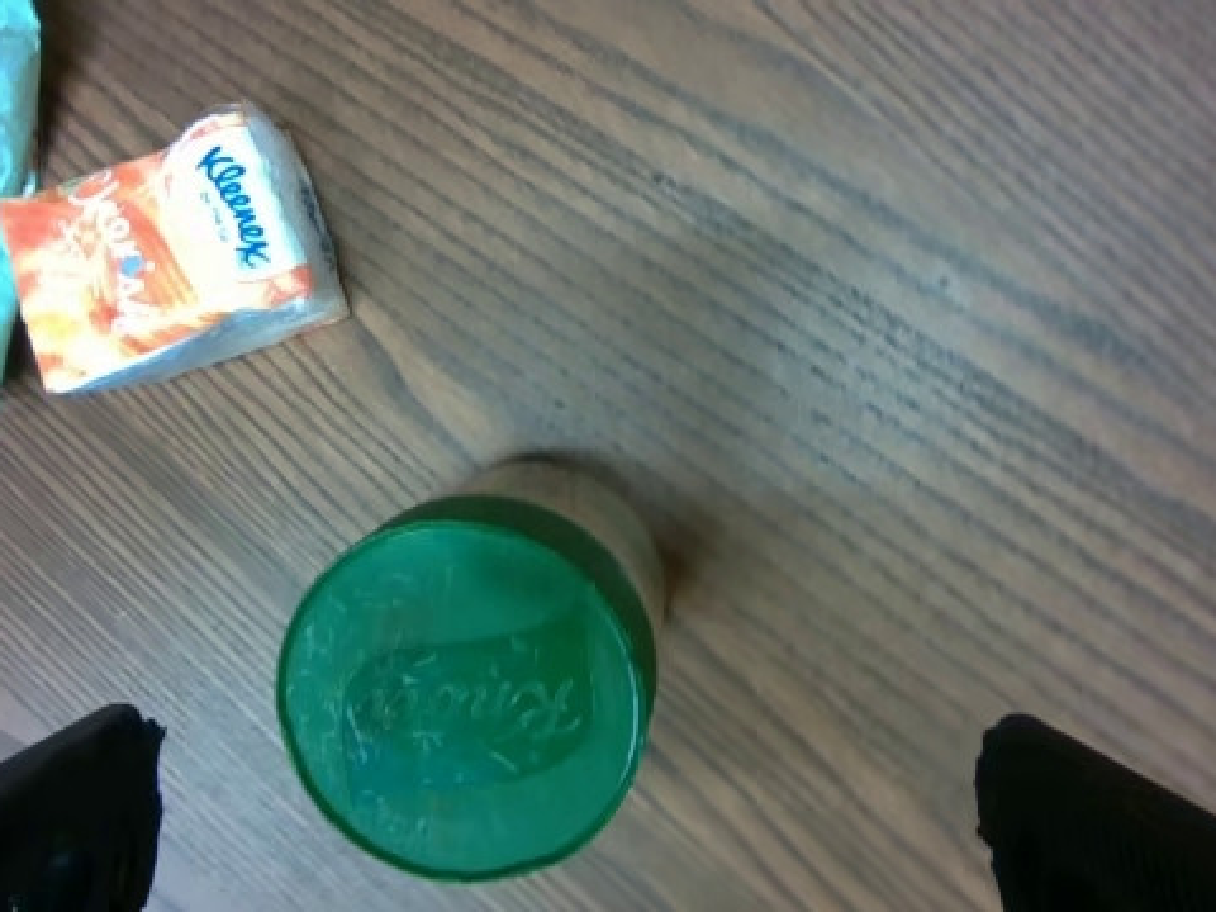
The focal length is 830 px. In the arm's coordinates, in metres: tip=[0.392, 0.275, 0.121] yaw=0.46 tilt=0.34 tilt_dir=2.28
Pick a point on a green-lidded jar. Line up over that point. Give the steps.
Green-lidded jar: at (469, 654)
Going straight down, the gripper lands at: (608, 645)
Error right in the image ≈ -0.022 m
Error up in the image ≈ -0.002 m
Image right, in the arm's axes = (cos(yaw), sin(yaw)) = (cos(0.46), sin(0.46)) = (0.896, 0.444)
Image up, in the arm's axes = (-sin(yaw), cos(yaw)) = (-0.444, 0.896)
Move = error right × image right + error up × image up = -0.022 × (0.896, 0.444) + (-0.002) × (-0.444, 0.896) = (-0.019, -0.012) m
Target = tip + move = (0.392, 0.275) + (-0.019, -0.012) = (0.373, 0.263) m
Distance to move = √((-0.019)² + (-0.012)²) = 0.022 m
Lined up to begin with (within 0.02 m)? 0.022 ≥ 0.02, so no
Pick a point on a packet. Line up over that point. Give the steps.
Packet: at (171, 252)
Going straight down, the gripper lands at: (608, 645)
Error right in the image ≈ -0.108 m
Error up in the image ≈ 0.070 m
Image right, in the arm's axes = (cos(yaw), sin(yaw)) = (cos(0.46), sin(0.46)) = (0.896, 0.444)
Image up, in the arm's axes = (-sin(yaw), cos(yaw)) = (-0.444, 0.896)
Move = error right × image right + error up × image up = -0.108 × (0.896, 0.444) + 0.070 × (-0.444, 0.896) = (-0.128, 0.015) m
Target = tip + move = (0.392, 0.275) + (-0.128, 0.015) = (0.264, 0.290) m
Distance to move = √((-0.128)² + 0.015²) = 0.129 m
Lined up to begin with (within 0.02 m)? 0.129 ≥ 0.02, so no
